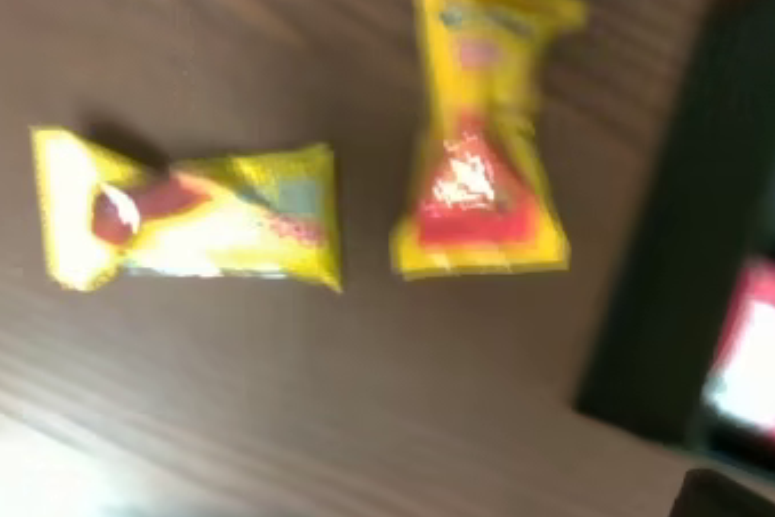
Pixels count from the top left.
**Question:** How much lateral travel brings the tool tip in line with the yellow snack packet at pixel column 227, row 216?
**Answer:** 3.3cm to the left, approximately.

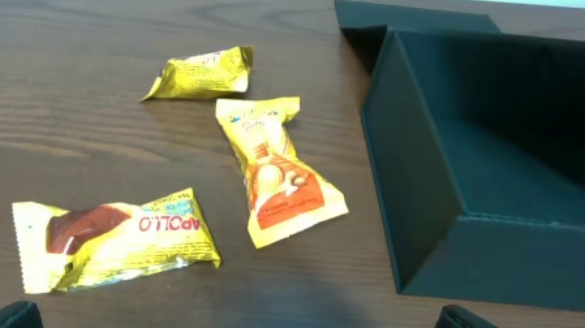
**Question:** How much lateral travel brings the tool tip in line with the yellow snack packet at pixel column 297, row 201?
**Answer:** 4.1cm to the right, approximately.

